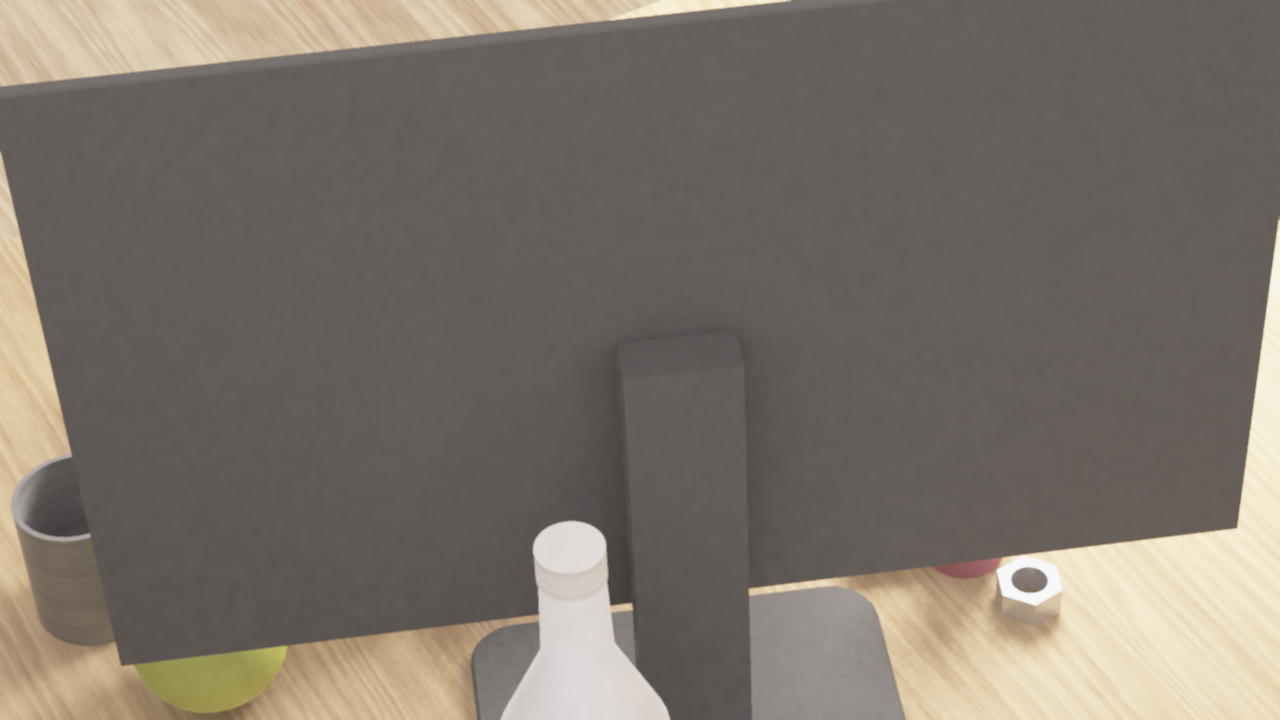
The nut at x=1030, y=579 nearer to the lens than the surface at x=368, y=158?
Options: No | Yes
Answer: No
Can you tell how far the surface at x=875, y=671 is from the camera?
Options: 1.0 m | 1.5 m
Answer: 1.5 m
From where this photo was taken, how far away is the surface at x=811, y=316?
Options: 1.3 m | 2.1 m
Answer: 1.3 m
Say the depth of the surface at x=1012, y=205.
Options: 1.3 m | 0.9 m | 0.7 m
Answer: 1.3 m
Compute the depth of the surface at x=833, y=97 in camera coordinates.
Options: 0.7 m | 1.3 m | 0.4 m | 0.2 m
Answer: 1.3 m
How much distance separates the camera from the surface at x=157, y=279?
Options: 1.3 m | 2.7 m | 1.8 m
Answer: 1.3 m
